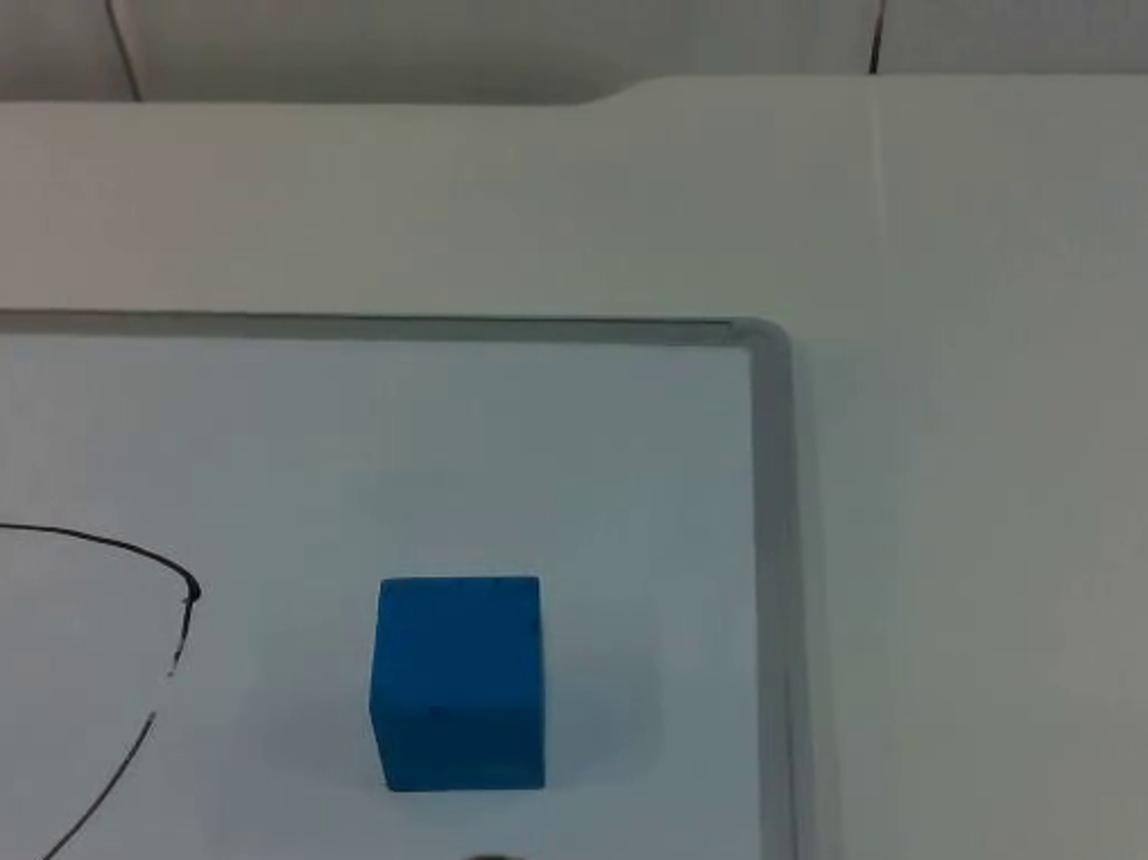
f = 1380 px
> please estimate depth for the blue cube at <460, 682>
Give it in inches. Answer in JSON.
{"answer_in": 15.5}
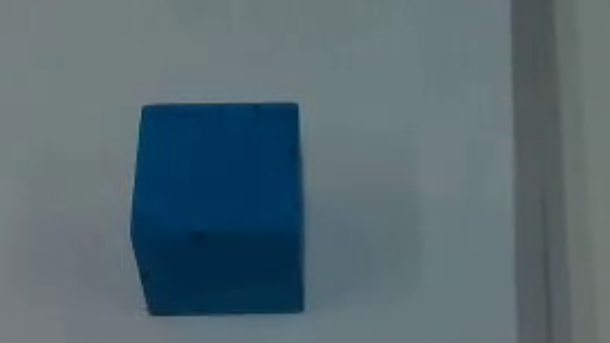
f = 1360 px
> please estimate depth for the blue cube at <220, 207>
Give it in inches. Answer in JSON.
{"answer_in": 15.5}
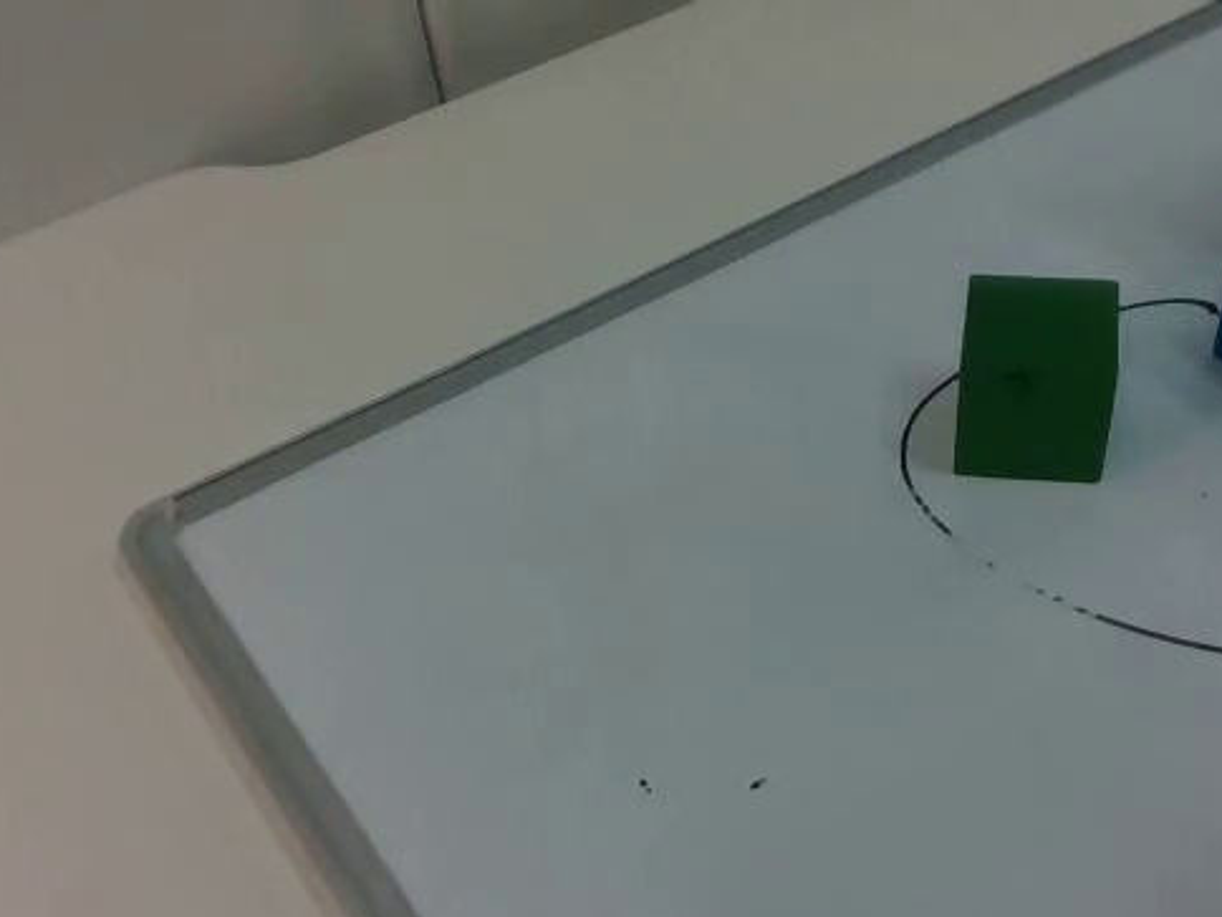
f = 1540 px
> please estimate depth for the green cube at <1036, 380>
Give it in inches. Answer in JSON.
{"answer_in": 19.9}
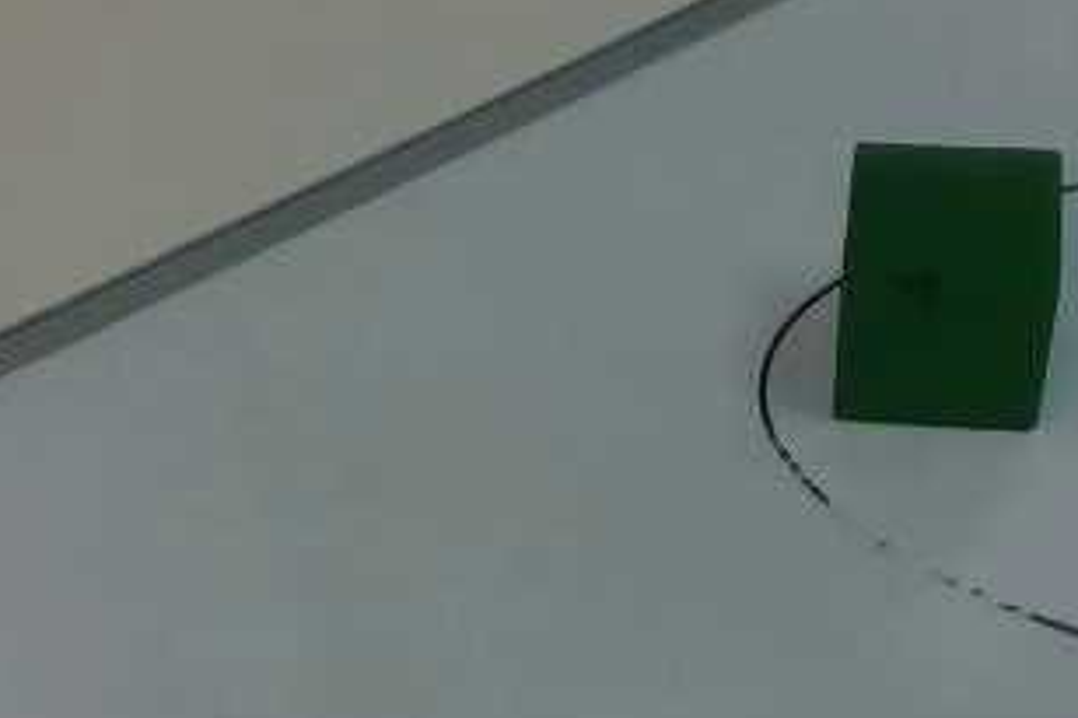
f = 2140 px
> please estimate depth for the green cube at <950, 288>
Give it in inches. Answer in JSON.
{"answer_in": 19.8}
